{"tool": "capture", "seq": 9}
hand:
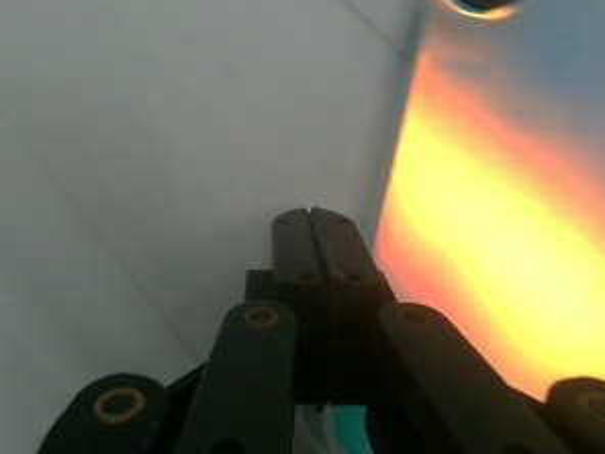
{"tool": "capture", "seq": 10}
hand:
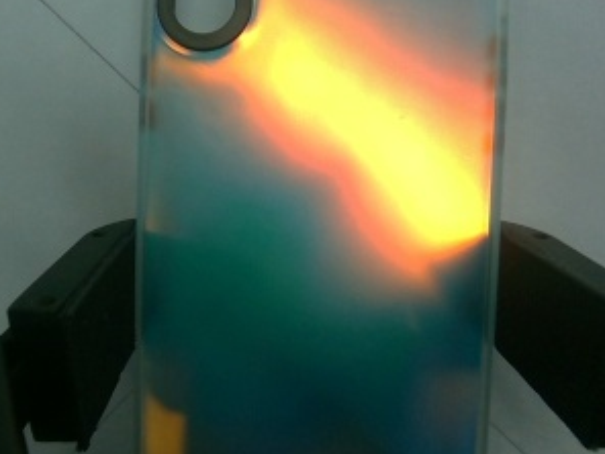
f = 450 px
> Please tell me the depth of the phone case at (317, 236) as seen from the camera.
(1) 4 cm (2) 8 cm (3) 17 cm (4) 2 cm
2
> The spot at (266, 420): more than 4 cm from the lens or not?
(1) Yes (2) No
1
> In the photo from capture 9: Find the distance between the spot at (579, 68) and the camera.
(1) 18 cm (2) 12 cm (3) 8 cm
2
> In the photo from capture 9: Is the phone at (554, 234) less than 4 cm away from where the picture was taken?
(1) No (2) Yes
1
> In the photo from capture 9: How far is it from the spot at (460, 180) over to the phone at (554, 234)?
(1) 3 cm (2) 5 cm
1
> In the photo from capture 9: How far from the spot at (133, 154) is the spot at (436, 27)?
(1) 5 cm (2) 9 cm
2
